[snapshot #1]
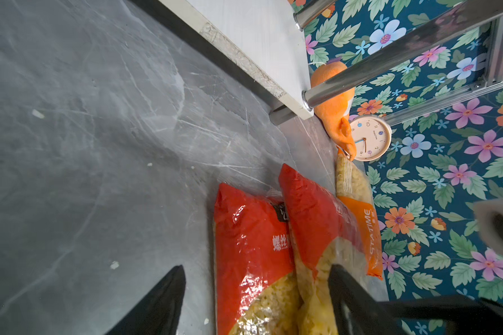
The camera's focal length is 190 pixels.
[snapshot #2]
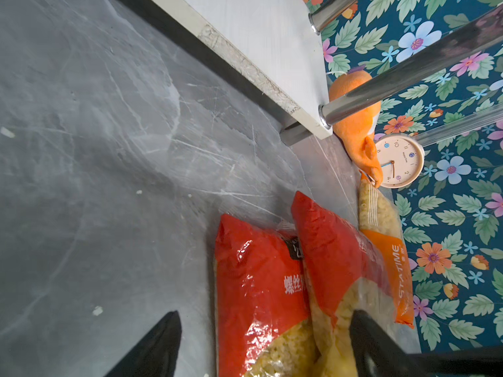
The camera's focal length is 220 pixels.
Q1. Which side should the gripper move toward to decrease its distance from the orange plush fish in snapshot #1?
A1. Right

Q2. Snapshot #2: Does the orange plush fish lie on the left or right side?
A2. Right

